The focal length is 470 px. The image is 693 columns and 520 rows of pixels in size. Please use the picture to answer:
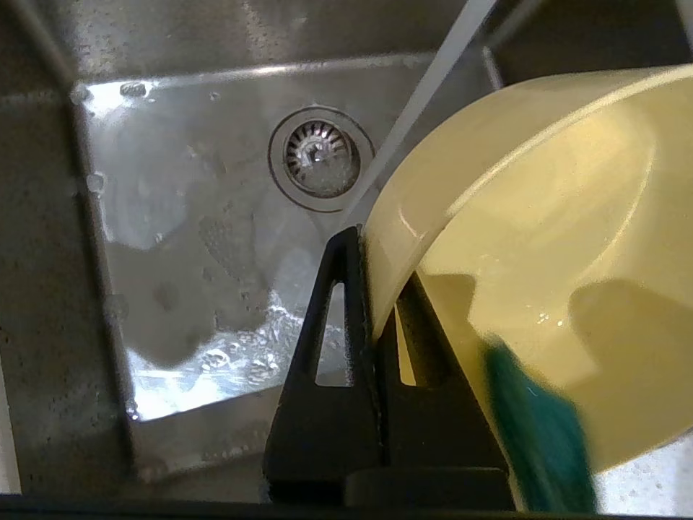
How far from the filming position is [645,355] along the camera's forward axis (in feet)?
0.540

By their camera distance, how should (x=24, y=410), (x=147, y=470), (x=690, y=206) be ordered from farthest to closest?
1. (x=147, y=470)
2. (x=24, y=410)
3. (x=690, y=206)

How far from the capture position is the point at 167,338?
433mm

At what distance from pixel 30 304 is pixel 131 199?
0.201 meters

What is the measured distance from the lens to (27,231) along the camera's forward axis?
0.281 meters

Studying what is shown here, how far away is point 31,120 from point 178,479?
320 millimetres

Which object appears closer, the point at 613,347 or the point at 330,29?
the point at 613,347

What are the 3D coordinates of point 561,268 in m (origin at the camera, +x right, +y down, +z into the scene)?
(0.077, 0.003, 0.173)

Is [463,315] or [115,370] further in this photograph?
[115,370]

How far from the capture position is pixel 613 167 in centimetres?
15.2

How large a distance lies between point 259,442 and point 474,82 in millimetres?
458

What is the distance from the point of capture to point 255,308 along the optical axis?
0.460m

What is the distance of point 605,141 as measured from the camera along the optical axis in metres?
0.146

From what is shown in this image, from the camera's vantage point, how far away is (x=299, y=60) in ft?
1.685

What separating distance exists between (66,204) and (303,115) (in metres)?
0.258

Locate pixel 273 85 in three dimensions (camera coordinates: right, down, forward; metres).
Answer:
(-0.080, -0.190, 0.509)

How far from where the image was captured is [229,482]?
15.36 inches

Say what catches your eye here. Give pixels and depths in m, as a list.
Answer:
- round drain strainer (320, 157): 0.510 m
- sink (177, 216): 0.456 m
- pale yellow bowl (574, 237): 0.167 m
